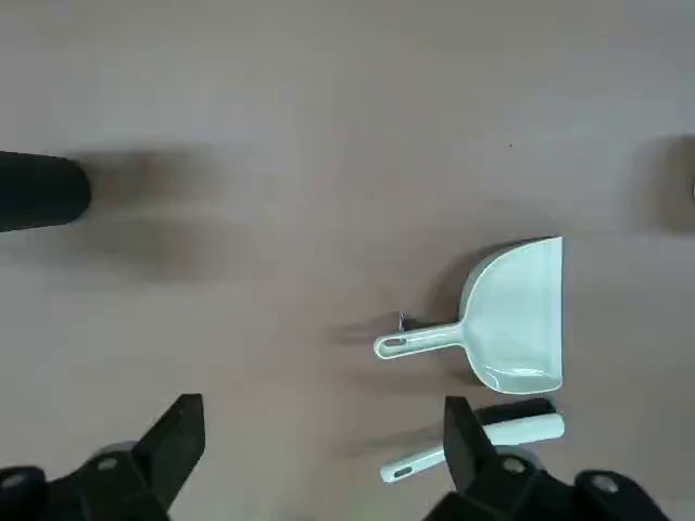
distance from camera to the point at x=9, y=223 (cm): 46
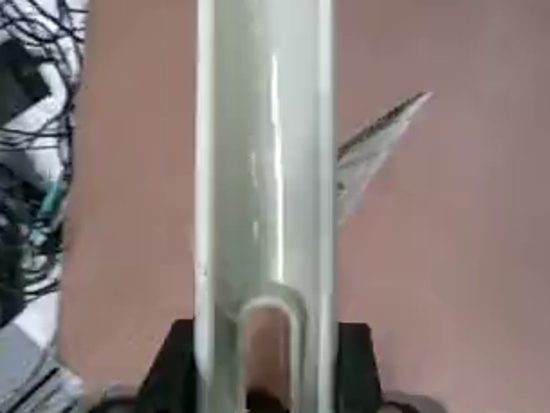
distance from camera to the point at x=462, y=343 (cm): 70
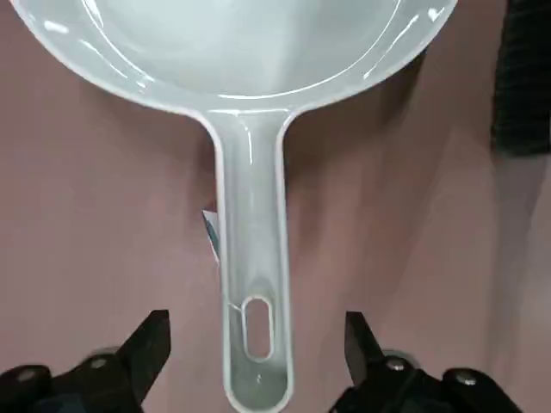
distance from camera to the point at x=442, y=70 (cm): 21
